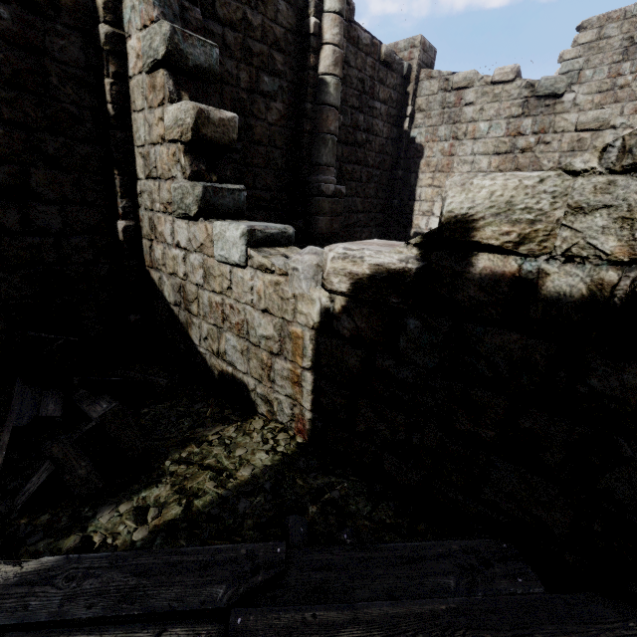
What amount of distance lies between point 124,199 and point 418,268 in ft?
16.8

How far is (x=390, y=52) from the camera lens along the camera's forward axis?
31.6 feet

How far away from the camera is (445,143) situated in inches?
416

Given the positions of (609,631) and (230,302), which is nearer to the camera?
(609,631)

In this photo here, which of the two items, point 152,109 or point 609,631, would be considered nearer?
point 609,631

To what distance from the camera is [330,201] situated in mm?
8328

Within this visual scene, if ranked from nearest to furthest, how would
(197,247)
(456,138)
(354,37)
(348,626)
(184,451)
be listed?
(348,626) < (184,451) < (197,247) < (354,37) < (456,138)

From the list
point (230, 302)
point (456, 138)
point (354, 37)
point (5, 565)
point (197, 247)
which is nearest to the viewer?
point (5, 565)

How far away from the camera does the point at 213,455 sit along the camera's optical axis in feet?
11.3

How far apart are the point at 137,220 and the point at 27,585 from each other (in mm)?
5038

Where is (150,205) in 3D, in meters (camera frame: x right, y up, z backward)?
(-2.69, 1.82, -5.12)

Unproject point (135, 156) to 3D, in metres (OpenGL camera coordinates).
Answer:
(-2.97, 2.63, -5.17)

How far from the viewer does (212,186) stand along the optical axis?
13.9 ft

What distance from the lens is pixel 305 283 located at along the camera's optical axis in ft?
10.4

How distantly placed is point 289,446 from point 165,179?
161 inches

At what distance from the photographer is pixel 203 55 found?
4402 millimetres

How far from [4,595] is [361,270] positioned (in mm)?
3133

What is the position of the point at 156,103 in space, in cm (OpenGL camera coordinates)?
(-226, 301, -445)

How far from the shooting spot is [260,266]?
3.60 metres

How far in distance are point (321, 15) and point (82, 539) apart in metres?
10.1

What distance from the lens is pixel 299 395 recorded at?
3629 mm

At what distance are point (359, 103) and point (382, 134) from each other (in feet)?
5.03

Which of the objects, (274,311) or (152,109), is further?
(152,109)
